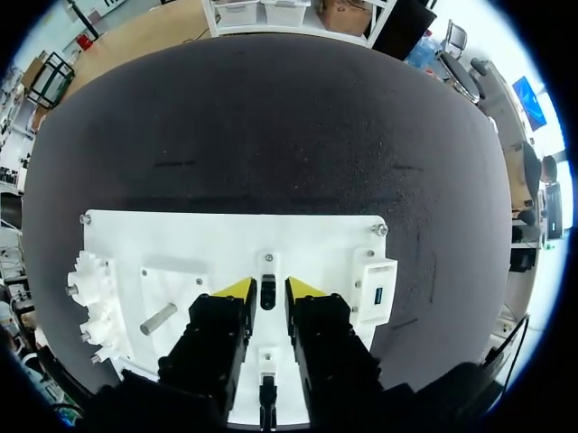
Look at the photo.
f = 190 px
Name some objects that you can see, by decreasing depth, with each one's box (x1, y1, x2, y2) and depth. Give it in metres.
1. white plastic board: [84, 210, 396, 425], 0.126 m
2. black plastic clip: [260, 274, 276, 310], 0.099 m
3. metal rod: [140, 303, 177, 336], 0.081 m

